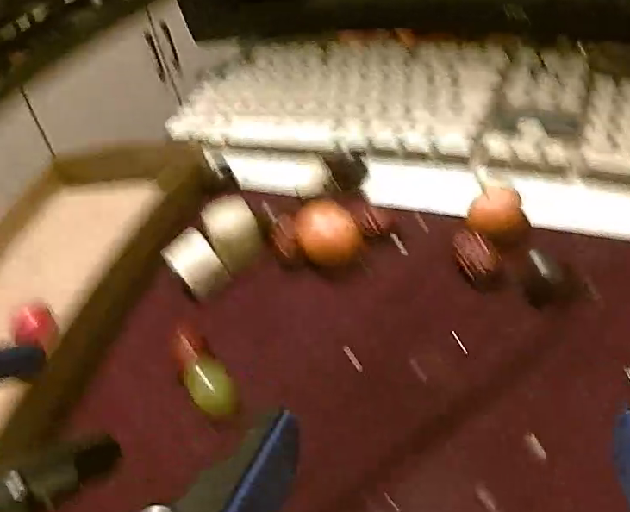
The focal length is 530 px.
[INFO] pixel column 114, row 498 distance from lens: 23 centimeters
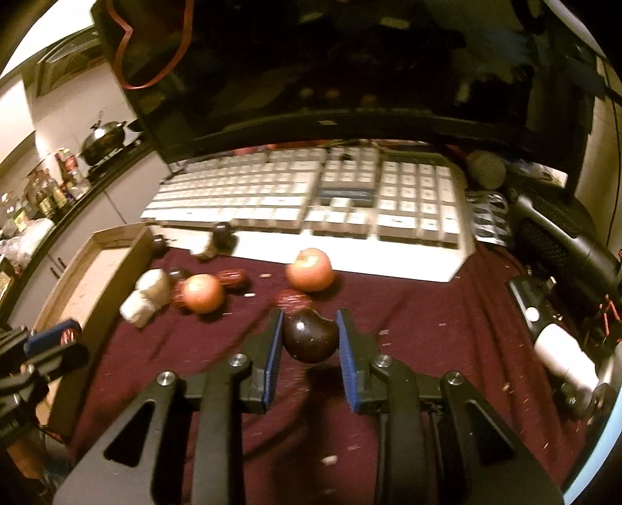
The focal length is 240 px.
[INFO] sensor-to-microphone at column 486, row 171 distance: 21 centimeters
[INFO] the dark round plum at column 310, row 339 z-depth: 11 centimeters
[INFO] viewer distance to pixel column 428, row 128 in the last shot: 22 centimeters
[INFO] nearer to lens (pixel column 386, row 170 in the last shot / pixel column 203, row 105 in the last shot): pixel column 386, row 170 in the last shot
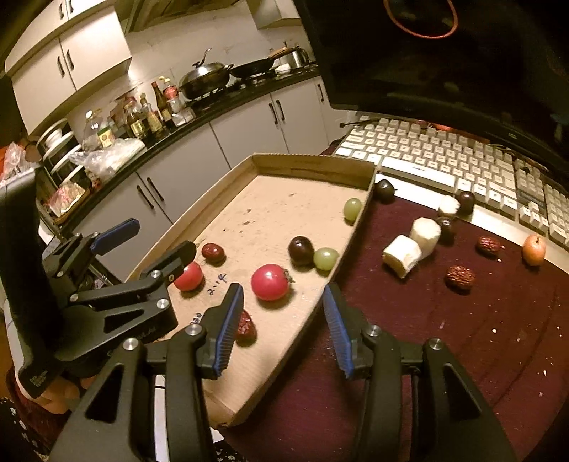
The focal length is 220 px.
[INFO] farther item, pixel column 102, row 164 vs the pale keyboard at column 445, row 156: pixel column 102, row 164
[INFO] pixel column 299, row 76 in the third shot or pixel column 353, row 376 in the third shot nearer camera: pixel column 353, row 376 in the third shot
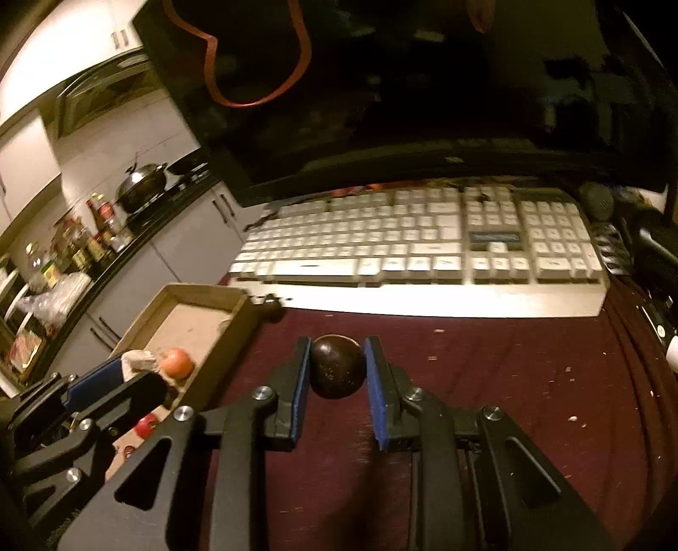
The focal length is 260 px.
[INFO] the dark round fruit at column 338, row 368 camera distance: 11 centimeters
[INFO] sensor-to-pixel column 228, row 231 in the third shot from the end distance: 23 centimeters
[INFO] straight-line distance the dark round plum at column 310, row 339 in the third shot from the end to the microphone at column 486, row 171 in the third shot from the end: 27 centimeters
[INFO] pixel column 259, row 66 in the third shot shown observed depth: 106 centimeters
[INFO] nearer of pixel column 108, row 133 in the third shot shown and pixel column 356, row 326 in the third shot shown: pixel column 356, row 326 in the third shot shown
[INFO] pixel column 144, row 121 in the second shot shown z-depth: 32 centimeters
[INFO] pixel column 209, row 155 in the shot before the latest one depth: 91 centimeters
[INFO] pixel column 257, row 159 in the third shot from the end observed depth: 29 centimeters
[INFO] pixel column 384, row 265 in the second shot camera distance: 19 centimeters
